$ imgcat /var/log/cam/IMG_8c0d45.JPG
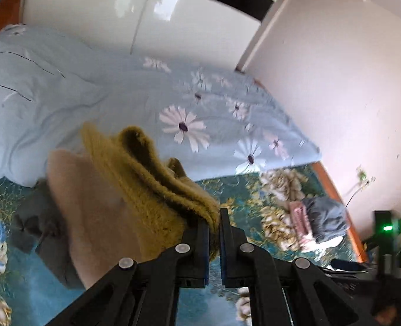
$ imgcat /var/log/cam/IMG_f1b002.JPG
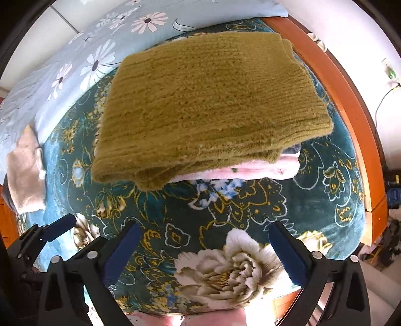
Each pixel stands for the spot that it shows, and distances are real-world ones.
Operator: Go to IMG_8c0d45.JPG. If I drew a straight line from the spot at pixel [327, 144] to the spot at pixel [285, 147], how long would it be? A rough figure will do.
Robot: Roughly 135 centimetres.
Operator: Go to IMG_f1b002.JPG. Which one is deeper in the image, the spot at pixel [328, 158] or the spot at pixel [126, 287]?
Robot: The spot at pixel [126, 287] is farther.
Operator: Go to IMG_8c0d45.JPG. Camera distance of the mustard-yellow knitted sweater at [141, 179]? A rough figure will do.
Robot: About 12 centimetres from the camera.
